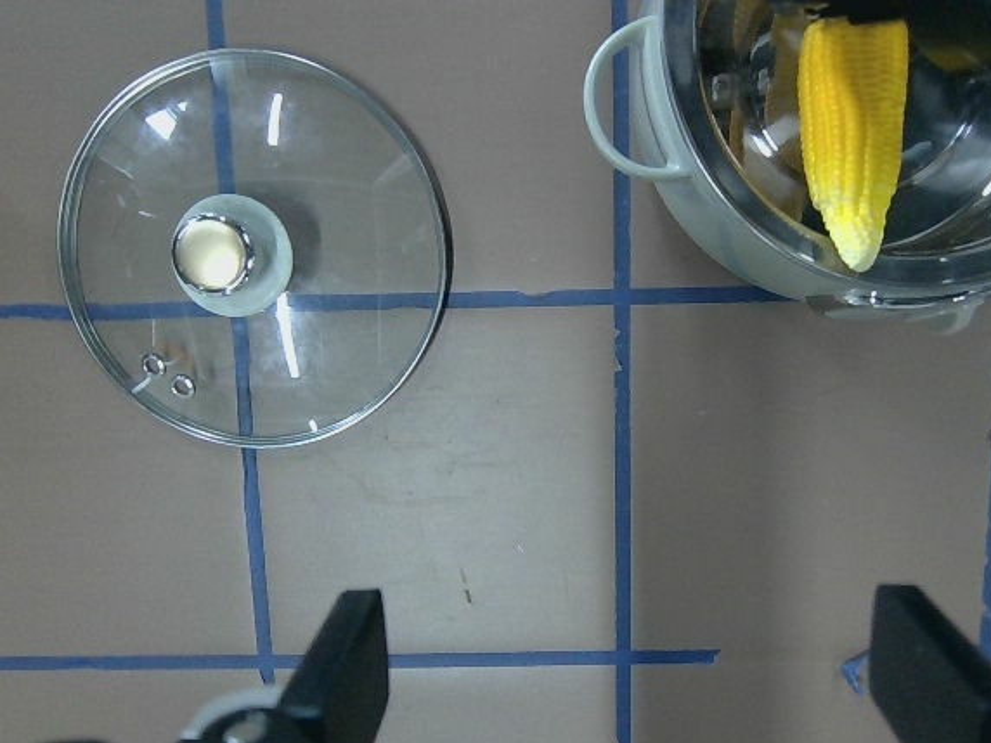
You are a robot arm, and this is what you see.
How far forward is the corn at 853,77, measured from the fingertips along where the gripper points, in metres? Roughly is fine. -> 0.21
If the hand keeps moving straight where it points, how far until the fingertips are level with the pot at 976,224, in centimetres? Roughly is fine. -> 28
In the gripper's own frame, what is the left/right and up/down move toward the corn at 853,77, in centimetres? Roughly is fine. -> 10 to the right, then 14 up
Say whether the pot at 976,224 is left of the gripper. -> no
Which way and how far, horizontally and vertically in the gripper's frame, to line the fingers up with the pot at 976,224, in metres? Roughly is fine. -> 0.19 to the right, then 0.08 up
